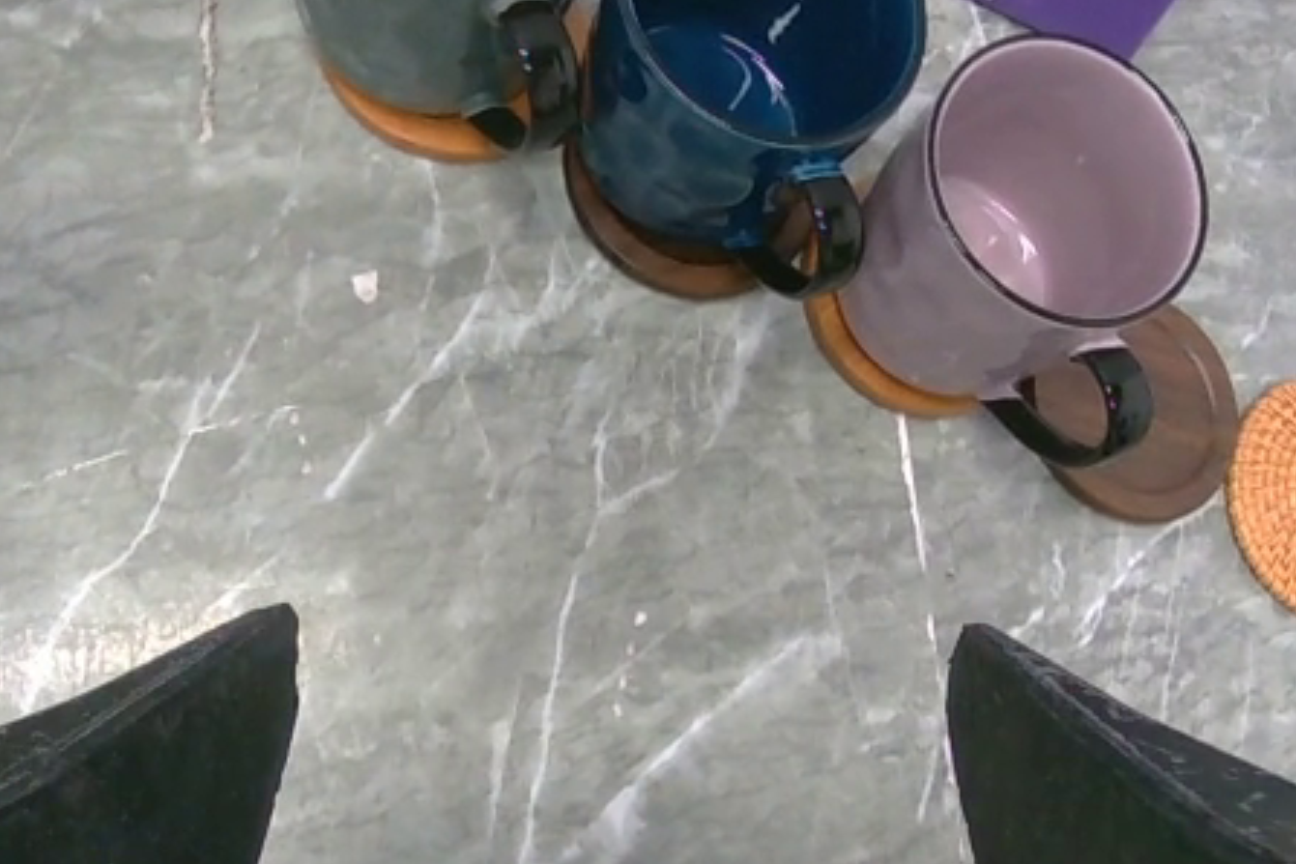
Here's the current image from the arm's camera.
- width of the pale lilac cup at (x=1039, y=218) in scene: 8.7 centimetres
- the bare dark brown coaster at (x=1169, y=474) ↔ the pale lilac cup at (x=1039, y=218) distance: 10.6 centimetres
